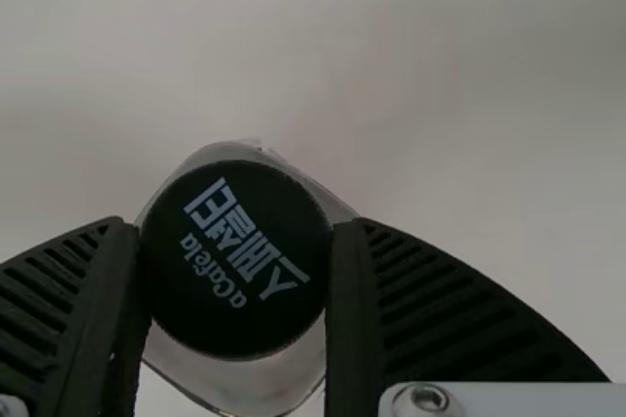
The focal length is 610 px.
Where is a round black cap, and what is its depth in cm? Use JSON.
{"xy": [236, 234], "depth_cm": 12.2}
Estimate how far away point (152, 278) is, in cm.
12.1
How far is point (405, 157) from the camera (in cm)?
31.0
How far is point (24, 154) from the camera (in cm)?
30.2
